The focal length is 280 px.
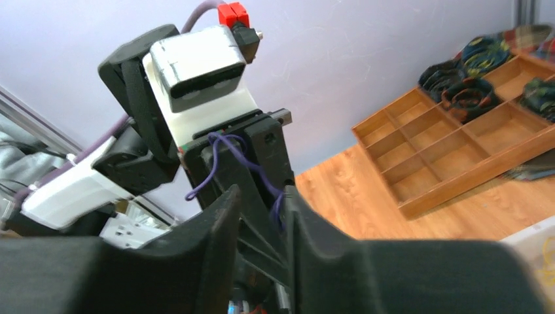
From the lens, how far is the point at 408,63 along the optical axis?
25.81 inches

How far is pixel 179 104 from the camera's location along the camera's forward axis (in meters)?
0.160

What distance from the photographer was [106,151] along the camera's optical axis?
0.949ft

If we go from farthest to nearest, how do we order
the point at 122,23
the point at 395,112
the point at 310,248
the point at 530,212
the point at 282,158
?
1. the point at 395,112
2. the point at 122,23
3. the point at 530,212
4. the point at 282,158
5. the point at 310,248

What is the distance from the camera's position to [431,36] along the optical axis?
0.627m

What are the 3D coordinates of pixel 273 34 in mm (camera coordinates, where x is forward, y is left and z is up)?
(578, 2, 248)

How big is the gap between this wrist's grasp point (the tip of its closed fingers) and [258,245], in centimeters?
6.0

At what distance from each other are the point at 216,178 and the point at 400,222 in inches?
18.45

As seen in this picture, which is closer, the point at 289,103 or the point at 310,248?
the point at 310,248

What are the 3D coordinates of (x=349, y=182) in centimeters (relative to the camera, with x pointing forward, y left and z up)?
(65.2, -17.2, -6.2)

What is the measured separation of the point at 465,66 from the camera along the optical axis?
0.574 m

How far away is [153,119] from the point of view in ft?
0.769

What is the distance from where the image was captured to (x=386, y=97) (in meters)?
0.702

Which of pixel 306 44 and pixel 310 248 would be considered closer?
pixel 310 248

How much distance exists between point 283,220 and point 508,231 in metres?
0.446

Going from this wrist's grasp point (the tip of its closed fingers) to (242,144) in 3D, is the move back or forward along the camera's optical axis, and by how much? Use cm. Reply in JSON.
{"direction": "forward", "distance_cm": 2.8}

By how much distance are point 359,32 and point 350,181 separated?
0.328 m

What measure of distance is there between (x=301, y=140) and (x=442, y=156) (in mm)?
325

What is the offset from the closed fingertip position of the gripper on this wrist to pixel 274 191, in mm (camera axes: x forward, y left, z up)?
(29, -6, -4)

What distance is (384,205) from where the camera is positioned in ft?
1.858

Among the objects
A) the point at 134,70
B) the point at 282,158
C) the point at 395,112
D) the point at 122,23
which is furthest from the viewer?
the point at 395,112

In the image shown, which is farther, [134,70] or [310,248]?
[134,70]

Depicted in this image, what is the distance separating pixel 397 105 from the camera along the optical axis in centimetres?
66.2

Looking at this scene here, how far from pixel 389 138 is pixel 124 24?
0.578 meters

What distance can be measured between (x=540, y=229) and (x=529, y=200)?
0.120m

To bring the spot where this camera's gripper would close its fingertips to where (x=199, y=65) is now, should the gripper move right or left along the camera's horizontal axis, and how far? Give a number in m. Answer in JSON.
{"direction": "left", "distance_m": 0.031}

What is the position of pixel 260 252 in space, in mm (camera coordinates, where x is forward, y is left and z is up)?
(192, 10, -67)
